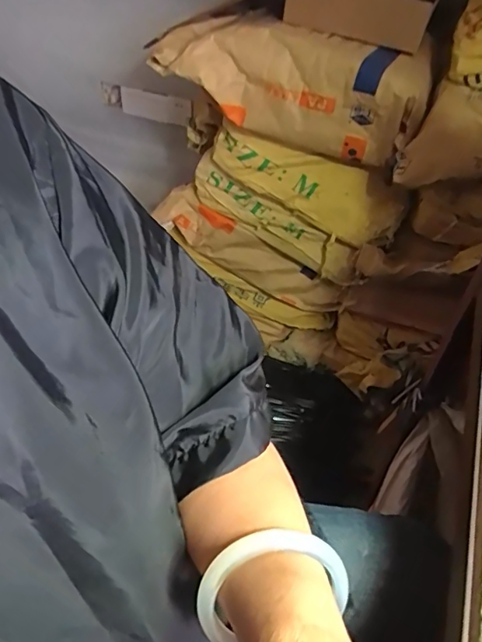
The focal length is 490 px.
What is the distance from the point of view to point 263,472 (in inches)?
10.71

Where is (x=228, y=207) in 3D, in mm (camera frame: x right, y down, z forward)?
(-31, -290, 1261)

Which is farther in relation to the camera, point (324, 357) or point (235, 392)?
point (324, 357)

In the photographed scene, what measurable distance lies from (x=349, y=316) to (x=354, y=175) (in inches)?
15.23

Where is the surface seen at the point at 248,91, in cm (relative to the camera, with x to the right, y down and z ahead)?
(1.5, -45.7, 98.0)

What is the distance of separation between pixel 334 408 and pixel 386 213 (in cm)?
59.4

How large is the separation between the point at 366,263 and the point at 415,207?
0.497ft

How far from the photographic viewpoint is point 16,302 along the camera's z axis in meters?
0.188

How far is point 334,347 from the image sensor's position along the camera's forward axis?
1.409 meters

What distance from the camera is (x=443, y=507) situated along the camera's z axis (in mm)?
773

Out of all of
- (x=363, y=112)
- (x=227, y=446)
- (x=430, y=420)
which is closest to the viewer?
(x=227, y=446)

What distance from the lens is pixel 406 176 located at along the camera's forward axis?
3.053ft

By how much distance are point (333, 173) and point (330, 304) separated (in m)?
0.369

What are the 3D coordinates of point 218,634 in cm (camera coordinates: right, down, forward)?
(-1.0, 14.7, 23.0)

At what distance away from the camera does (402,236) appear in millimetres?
1088

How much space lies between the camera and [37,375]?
0.191m

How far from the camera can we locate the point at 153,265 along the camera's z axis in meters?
0.265

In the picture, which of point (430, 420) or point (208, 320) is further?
point (430, 420)

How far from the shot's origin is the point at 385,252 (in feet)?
3.675

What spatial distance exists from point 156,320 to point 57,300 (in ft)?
0.239

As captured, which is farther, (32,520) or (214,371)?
(214,371)

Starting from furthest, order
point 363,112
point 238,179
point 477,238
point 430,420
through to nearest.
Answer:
1. point 238,179
2. point 477,238
3. point 363,112
4. point 430,420

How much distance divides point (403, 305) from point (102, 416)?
1144 mm
